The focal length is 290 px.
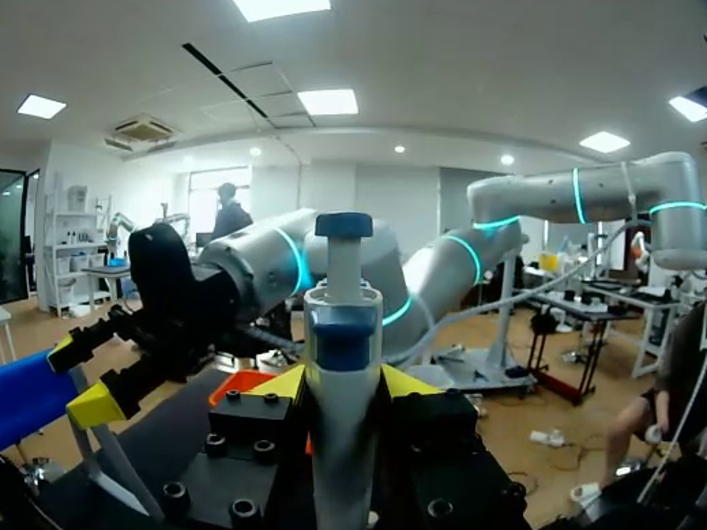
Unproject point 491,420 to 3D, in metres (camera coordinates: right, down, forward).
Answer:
(0.931, 1.040, 1.582)

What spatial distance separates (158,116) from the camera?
2627 millimetres

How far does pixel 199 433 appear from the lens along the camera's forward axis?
437 mm

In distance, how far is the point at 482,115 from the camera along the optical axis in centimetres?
286.7

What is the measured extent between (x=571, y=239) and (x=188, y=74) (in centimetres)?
692.5

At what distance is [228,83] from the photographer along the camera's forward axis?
2.224 meters

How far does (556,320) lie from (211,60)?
5060 mm

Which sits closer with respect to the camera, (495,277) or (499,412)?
(499,412)

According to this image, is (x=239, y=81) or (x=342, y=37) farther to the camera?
(x=239, y=81)

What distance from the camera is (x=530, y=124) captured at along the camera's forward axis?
2832 millimetres

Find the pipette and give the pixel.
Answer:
[341,369]

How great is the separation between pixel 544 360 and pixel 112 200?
21.496 feet

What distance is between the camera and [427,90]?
249.4 cm

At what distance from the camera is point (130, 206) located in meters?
4.025

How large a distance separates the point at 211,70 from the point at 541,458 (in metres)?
3.752

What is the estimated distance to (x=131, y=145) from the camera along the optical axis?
3.299 m

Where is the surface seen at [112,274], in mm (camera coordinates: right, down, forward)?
(-2419, 111, 2168)

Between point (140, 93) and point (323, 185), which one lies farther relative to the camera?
point (323, 185)
